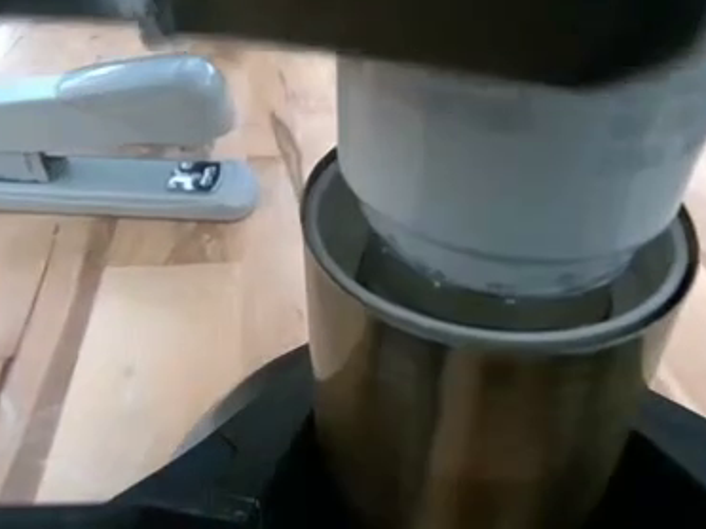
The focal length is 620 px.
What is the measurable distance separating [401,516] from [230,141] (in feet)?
0.741

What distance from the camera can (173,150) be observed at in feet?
0.715

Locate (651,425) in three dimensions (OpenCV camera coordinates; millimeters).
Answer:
(37, 20, 72)

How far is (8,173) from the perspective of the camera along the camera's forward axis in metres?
0.221

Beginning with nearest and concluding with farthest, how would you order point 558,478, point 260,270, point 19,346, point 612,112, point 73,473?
1. point 612,112
2. point 558,478
3. point 73,473
4. point 19,346
5. point 260,270

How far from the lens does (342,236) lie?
0.062 m

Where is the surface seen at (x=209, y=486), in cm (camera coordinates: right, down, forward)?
(-1.4, 2.2, 6.1)

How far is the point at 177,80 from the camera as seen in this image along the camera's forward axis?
20.2 centimetres

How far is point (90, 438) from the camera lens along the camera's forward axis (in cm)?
15.1

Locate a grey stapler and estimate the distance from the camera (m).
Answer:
(74, 129), 0.210 m

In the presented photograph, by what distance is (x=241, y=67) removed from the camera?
34.1 centimetres

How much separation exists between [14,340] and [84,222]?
0.057 meters

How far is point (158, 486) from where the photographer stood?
0.061 meters

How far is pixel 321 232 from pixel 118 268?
15.7 cm

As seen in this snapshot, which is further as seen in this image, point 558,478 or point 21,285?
point 21,285

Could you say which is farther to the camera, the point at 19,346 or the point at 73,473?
the point at 19,346

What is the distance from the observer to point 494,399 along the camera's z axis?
5.6cm
